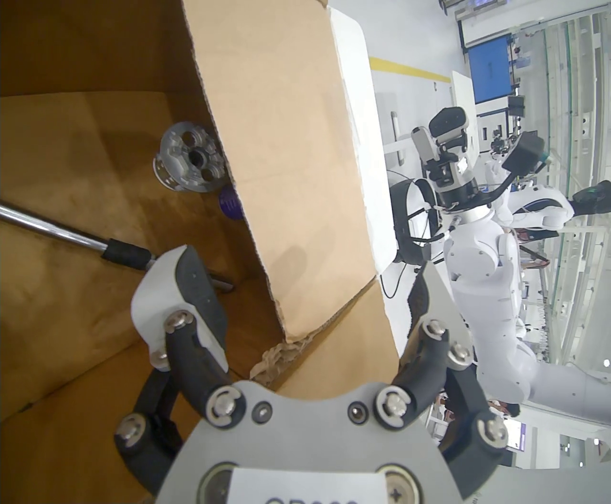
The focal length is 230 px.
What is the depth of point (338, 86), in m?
0.175
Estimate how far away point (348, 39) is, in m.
0.451
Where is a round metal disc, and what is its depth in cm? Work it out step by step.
Pixel: (189, 156)
Opposite edges: (188, 190), (193, 123)
Size in the image = √((193 − 188)² + (190 − 123)²) = 67 px
Physical size ≈ 5.6 cm
Depth = focal length × physical size ÷ size in the image = 230 × 5.6 ÷ 67 = 19.2 cm
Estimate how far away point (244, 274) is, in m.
0.292
